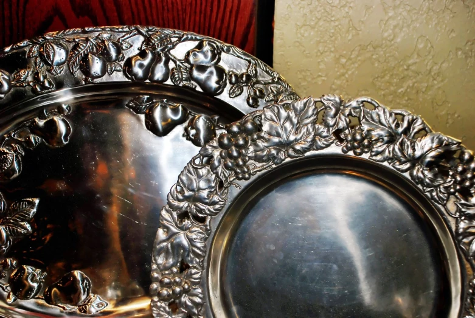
Q1. Length of the berry cluster ornament near <237, 148> (longest side)?
[A] 0.05 m
[B] 0.45 m
[C] 0.11 m
[D] 0.22 m
A1. A

Q2. Looking at the picture, what's the actual width of the leaf-shaped cutout near <285, 132>?
[A] 0.06 m
[B] 0.03 m
[C] 0.12 m
A2. A

Q3. Judging from the image, how far is the berry cluster ornament near <237, 148> from the leaf-shaped cutout near <285, 132>?
[A] 0.03 m
[B] 0.05 m
A3. B

